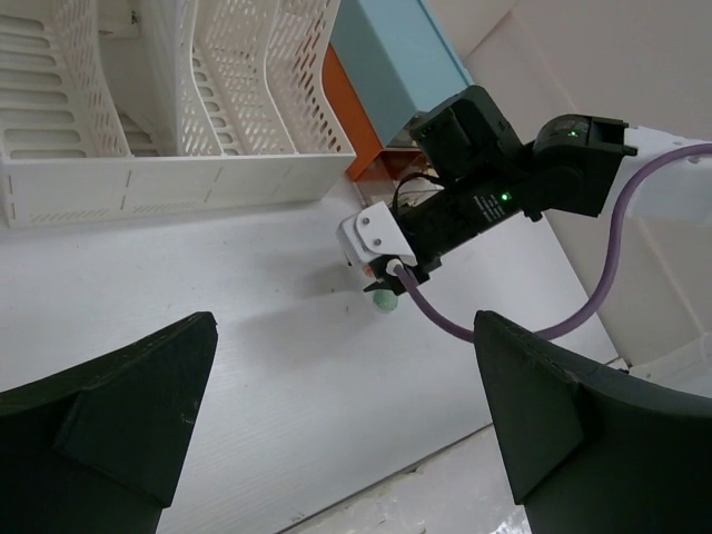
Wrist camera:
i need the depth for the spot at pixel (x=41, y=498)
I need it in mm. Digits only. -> 70
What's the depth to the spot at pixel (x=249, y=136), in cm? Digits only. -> 51.7
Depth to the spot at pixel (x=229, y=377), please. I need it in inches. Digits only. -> 15.7
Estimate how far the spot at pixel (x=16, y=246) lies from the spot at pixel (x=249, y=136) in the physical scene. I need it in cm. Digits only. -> 26.4
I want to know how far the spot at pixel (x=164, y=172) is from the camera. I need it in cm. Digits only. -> 37.1
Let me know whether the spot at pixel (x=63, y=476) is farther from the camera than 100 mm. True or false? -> false
